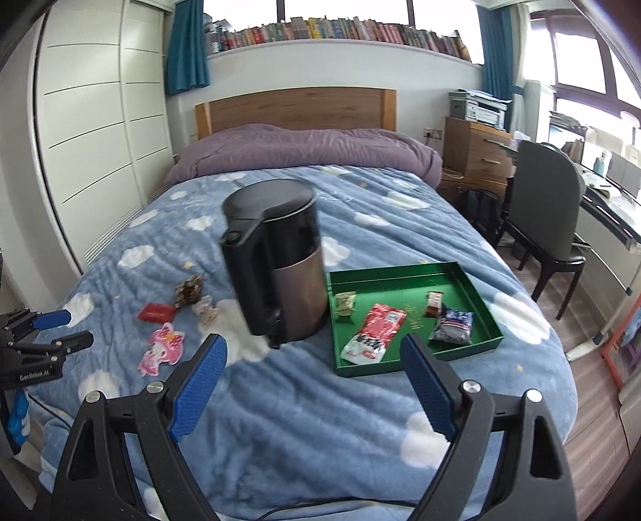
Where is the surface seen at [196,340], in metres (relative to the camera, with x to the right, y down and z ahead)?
(-0.210, 0.128, 0.395)

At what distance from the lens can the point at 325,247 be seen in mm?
594

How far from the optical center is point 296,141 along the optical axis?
1267mm

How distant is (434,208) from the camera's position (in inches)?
30.68

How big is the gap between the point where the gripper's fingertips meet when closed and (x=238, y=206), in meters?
0.22

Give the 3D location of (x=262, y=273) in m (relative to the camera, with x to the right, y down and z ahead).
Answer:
(-0.064, 0.006, 0.303)

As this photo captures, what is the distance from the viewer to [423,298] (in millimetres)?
451

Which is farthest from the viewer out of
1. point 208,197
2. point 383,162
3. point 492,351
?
point 383,162

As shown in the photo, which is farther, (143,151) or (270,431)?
(143,151)

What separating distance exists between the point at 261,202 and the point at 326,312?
0.22 metres

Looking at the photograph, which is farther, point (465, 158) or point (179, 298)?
point (465, 158)

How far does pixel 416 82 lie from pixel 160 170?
208.2cm

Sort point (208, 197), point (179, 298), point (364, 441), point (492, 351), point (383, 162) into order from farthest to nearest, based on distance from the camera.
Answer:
point (383, 162), point (208, 197), point (179, 298), point (492, 351), point (364, 441)

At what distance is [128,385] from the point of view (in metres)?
0.31

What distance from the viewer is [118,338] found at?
386mm

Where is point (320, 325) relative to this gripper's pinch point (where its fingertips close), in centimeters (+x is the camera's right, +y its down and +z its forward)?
(1.1, 6.1, 28.7)

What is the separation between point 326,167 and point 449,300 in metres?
0.92

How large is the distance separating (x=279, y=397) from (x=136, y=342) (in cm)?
31.5

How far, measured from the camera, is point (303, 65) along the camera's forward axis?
4.466 feet

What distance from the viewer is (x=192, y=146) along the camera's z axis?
52.75 inches

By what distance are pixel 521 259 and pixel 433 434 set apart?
5.524ft

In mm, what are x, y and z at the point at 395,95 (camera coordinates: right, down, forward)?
(597, -1263, 1406)

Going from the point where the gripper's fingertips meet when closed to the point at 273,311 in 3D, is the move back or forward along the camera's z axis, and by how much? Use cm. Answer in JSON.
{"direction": "forward", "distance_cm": 20.9}

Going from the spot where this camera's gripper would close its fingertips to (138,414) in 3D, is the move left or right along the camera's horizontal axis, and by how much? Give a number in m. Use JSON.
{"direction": "left", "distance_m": 0.056}

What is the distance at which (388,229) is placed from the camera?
0.65 meters

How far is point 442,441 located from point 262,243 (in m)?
0.35
